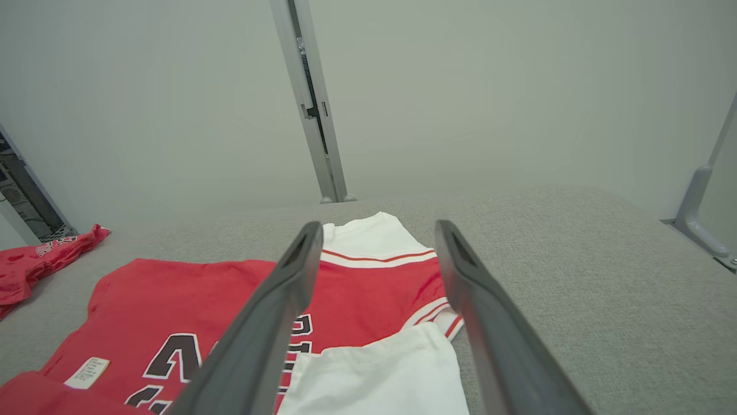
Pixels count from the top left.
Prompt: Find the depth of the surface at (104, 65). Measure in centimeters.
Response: 70.1 centimeters

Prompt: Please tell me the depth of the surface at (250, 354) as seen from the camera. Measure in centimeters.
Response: 6.1 centimeters

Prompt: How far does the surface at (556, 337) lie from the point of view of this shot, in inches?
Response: 9.0 inches

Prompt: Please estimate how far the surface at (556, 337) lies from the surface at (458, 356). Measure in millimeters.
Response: 82 millimeters

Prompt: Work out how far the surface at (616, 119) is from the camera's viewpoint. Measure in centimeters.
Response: 65.7 centimeters

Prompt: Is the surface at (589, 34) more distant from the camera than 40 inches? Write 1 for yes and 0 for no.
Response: 0

